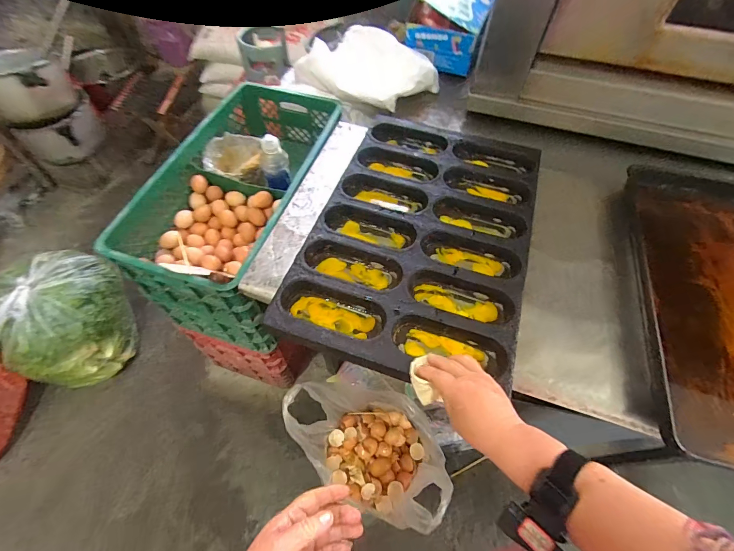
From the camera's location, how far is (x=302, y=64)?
102.2cm

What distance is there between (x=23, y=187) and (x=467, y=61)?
6.788ft

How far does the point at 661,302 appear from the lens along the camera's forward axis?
24.84 inches

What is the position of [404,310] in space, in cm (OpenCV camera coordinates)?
(6.2, 5.9, 58.7)

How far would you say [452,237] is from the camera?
2.240 ft

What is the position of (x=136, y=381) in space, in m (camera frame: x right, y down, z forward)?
(-0.854, 0.395, 1.306)

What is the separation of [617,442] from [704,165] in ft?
2.866

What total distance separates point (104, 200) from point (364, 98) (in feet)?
5.423

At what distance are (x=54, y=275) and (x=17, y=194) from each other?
33.56 inches

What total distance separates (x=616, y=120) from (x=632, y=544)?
1013mm

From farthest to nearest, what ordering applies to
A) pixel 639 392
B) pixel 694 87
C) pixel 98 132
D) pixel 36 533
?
pixel 98 132 > pixel 36 533 > pixel 694 87 > pixel 639 392

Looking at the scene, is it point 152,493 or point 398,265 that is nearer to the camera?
point 398,265

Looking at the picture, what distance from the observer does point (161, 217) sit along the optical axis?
2.928 feet

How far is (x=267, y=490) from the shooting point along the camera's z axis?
3.743 ft

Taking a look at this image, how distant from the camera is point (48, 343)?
3.737 feet

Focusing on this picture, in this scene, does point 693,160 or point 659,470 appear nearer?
point 693,160

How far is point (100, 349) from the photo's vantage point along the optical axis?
1.254 metres

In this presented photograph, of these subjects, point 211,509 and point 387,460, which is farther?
point 211,509

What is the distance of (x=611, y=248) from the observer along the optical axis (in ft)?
2.479

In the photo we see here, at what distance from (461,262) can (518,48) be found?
54.1cm

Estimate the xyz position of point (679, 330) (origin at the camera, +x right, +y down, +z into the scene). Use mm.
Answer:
(543, 95, 611)

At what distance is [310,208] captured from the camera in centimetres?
77.0

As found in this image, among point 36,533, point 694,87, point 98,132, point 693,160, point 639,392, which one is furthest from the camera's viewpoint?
point 98,132
